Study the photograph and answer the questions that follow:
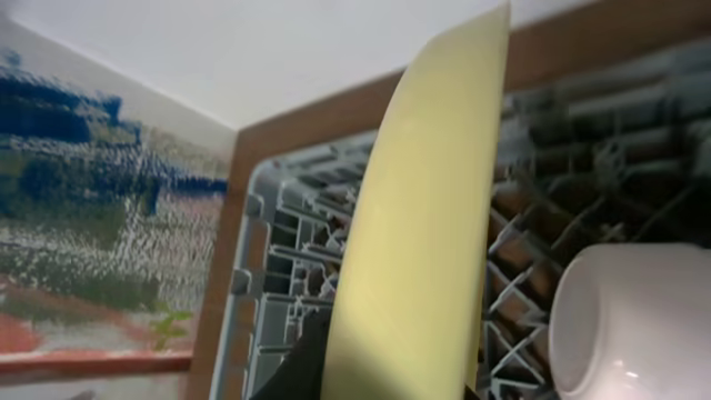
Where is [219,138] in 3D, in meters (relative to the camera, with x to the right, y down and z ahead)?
(-0.264, -0.118, 0.684)

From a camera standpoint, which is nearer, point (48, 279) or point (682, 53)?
point (682, 53)

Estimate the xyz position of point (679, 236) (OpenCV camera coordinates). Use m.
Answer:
(0.229, 0.025, 0.254)

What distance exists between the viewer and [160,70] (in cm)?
54.8

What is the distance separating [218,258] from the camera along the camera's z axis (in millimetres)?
634

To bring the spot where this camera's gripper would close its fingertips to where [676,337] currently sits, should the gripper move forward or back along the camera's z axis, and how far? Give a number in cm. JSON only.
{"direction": "forward", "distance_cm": 6.5}

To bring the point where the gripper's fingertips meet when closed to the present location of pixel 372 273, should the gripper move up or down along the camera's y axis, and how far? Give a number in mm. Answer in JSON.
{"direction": "up", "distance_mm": 20}

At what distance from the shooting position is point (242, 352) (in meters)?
0.41

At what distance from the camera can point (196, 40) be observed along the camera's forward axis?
18.74 inches

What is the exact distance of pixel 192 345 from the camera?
0.61m

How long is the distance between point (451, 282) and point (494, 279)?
287mm

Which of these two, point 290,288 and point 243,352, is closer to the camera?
point 243,352

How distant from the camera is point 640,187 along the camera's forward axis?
27.9 centimetres

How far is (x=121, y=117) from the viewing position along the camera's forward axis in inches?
21.73

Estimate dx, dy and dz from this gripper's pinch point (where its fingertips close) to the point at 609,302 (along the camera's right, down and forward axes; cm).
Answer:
(12.7, 1.8, 8.4)

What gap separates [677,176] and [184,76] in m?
0.61

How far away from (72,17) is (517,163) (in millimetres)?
565

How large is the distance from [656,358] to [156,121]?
0.67 meters

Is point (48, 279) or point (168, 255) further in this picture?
point (168, 255)

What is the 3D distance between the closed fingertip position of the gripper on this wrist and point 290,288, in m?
0.39

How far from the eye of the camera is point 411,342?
63mm

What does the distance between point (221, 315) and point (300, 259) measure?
0.21 meters

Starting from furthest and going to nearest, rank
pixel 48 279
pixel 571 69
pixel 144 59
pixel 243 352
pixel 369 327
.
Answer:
pixel 144 59 → pixel 48 279 → pixel 243 352 → pixel 571 69 → pixel 369 327

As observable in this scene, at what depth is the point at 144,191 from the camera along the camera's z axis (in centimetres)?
57.1

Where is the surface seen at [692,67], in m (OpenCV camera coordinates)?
(0.208, -0.083, 0.222)

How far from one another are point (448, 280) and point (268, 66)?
0.52m

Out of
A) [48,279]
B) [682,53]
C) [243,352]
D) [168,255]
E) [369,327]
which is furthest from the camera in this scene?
[168,255]
